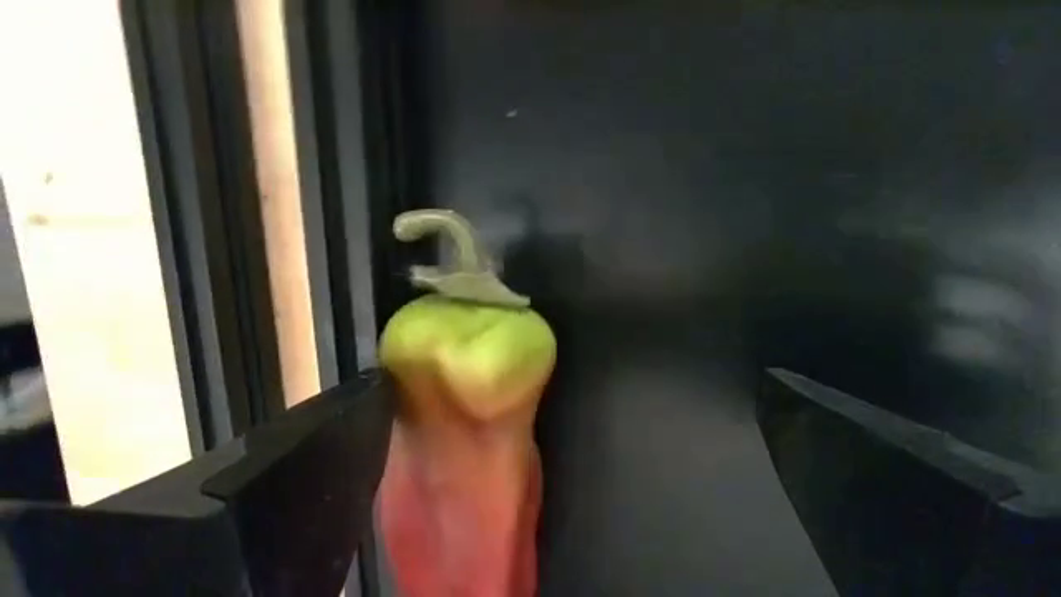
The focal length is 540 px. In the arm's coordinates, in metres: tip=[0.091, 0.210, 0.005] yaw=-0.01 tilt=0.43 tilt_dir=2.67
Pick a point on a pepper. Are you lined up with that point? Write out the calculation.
Pepper: at (466, 342)
Spot straight below the gripper: (598, 380)
Offset right in the image ≈ -0.016 m
Offset up in the image ≈ 0.014 m
Image right, in the arm's axes = (cos(yaw), sin(yaw)) = (cos(-0.01), sin(-0.01)) = (1.000, -0.010)
Image up, in the arm's axes = (-sin(yaw), cos(yaw)) = (0.010, 1.000)
Move = offset right · image right + offset up · image up = -0.016 · (1.000, -0.010) + 0.014 · (0.010, 1.000) = (-0.016, 0.014) m
New position = tip + move = (0.091, 0.210) + (-0.016, 0.014) = (0.075, 0.224) m
Distance to move = √((-0.016)² + 0.014²) = 0.021 m
Lined up (within 0.02 m)? 0.021 ≥ 0.02, so no
